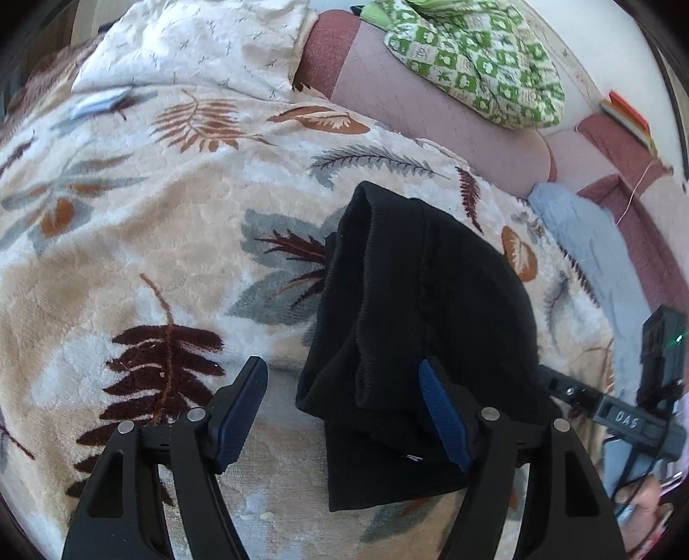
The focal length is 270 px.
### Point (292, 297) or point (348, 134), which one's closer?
Point (292, 297).

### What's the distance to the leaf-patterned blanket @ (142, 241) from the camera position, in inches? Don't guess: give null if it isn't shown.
5.1 inches.

